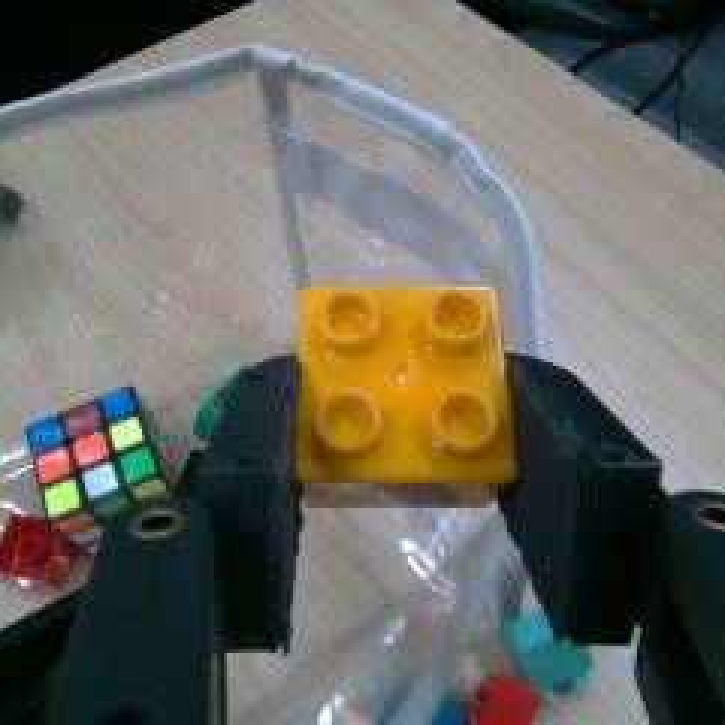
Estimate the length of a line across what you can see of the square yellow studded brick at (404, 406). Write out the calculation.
Real span: about 3.4 cm
Edge pixels: (404, 288), (404, 502)
Span in the image = 502 - 288 = 214 px
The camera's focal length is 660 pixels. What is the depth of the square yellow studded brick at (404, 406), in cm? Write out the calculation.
Distance from the camera = focal length * real span / span in the image = 660 * 3.4 / 214 = 10.5 cm
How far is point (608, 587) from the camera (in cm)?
7.6
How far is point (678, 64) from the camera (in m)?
1.534
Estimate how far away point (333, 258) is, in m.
0.440
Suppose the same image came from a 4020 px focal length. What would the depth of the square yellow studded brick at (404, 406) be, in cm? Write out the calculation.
Distance from the camera = focal length * real span / span in the image = 4020 * 3.4 / 214 = 63.9 cm
